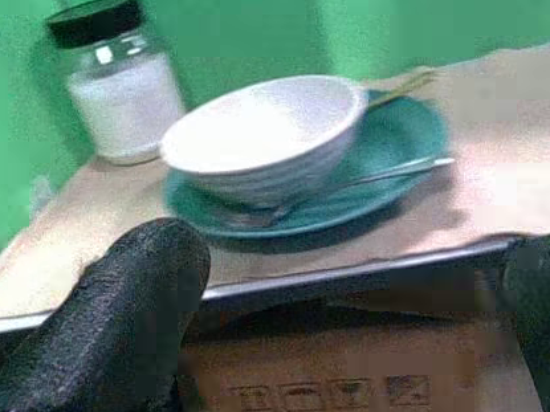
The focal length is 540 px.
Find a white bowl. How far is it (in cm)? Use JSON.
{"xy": [261, 145], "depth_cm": 46.7}
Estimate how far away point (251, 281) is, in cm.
36.0
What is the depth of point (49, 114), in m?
0.540
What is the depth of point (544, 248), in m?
0.090
